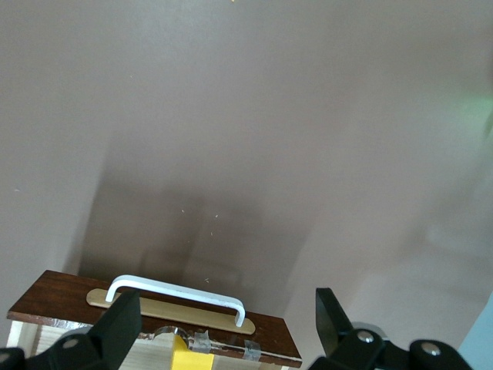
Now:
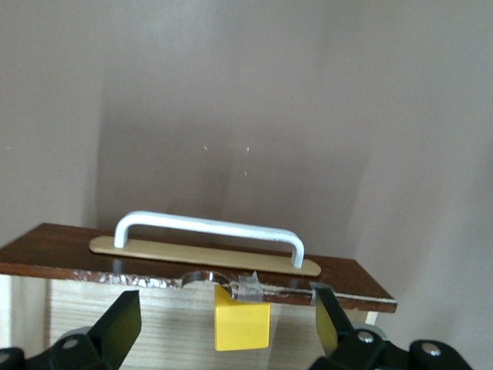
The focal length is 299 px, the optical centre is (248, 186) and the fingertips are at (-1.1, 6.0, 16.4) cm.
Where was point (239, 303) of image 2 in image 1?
[192, 351]
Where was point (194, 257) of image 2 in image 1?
[165, 313]
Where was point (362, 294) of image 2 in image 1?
[279, 353]
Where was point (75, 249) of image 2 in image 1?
[76, 301]
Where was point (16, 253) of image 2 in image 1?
[34, 304]
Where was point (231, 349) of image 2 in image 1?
out of view
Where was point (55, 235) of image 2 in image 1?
[58, 285]
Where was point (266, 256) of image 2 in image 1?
[218, 314]
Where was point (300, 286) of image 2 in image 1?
[237, 343]
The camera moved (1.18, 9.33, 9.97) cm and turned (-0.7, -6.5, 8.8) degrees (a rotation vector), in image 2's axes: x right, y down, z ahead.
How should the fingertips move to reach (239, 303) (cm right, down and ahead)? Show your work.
In image 1: (192, 351)
Lens distortion: small
Without the rotation = (192, 351) rotated by (0.7, 6.5, -8.8) degrees = (252, 349)
Parallax in y = 349 - 303 = 46 px
Pixels from centre = 349 - 186 = 163 px
Depth = (focal length × move down - pixels from centre × move ahead) / parallax = (299 × 9.33 - 163 × 9.97) / 46 = (2789.67 - 1625.11) / 46 = 1164.56 / 46 = 25.3 cm
Right of the camera = (x - centre x) × depth / focal length = (239 - 248) × 25.3 / 299 = -0.8 cm
Down from the camera = (y - centre y) × depth / focal length = (303 - 186) × 25.3 / 299 = 9.9 cm
Offset = (right, down, depth) - fingertips = (-0.8, 9.9, 25.3) - (-1.1, 6.0, 16.4) = (0.3, 3.9, 8.9) cm
Between the fingers? no
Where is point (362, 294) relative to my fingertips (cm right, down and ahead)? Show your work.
In image 1: (279, 353)
Lens distortion: small
Without the rotation = (279, 353) rotated by (0.7, 6.5, -8.8) degrees = (339, 343)
Parallax in y = 343 - 294 = 49 px
Pixels from centre = 343 - 186 = 157 px
Depth = (focal length × move down - pixels from centre × move ahead) / parallax = (299 × 9.33 - 157 × 9.97) / 49 = (2789.67 - 1565.29) / 49 = 1224.38 / 49 = 25.0 cm
Right of the camera ≈ 9.6 cm
Down from the camera ≈ 9.1 cm
Offset = (right, down, depth) - fingertips = (9.6, 9.1, 25.0) - (-1.1, 6.0, 16.4) = (10.7, 3.1, 8.6) cm
Between the fingers? no
